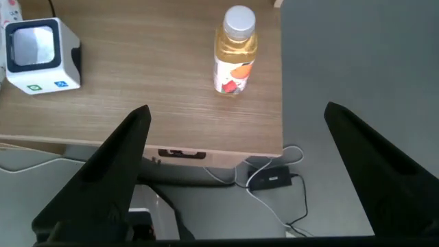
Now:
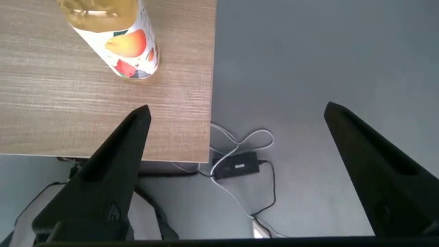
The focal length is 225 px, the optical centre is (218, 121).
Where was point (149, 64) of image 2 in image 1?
[245, 83]
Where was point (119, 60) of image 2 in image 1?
[231, 81]
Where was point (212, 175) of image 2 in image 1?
[247, 187]
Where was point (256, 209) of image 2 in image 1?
[289, 219]
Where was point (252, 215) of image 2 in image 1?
[287, 224]
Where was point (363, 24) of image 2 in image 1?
[383, 51]
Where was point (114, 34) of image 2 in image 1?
[242, 64]
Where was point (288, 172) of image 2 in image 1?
[318, 186]
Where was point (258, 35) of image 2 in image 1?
[286, 61]
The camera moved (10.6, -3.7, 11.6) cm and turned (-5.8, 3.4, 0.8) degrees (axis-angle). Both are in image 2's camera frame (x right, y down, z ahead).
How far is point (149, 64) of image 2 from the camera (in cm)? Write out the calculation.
In image 1: (245, 83)
Lens distortion: small
With the camera's turn undone = (245, 83) rotated by (5.8, -3.4, -0.8) degrees = (231, 59)
Shift in x = 231 - 149 = 82 px
Pixels from centre = 231 - 218 = 13 px
Depth = (focal length * move right - pixels from centre * move ahead) / shift = (225 * 10.6 - 13 * 11.6) / 82 = (2385 - 150.8) / 82 = 2234.2 / 82 = 27.2 cm
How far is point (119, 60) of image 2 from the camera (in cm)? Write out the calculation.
In image 1: (231, 81)
Lens distortion: small
With the camera's turn undone = (231, 81) rotated by (5.8, -3.4, -0.8) degrees = (217, 57)
Shift in x = 217 - 119 = 98 px
Pixels from centre = 217 - 218 = -1 px
Depth = (focal length * move right - pixels from centre * move ahead) / shift = (225 * 10.6 - (-1) * 11.6) / 98 = (2385 - (-11.6)) / 98 = 2396.6 / 98 = 24.5 cm
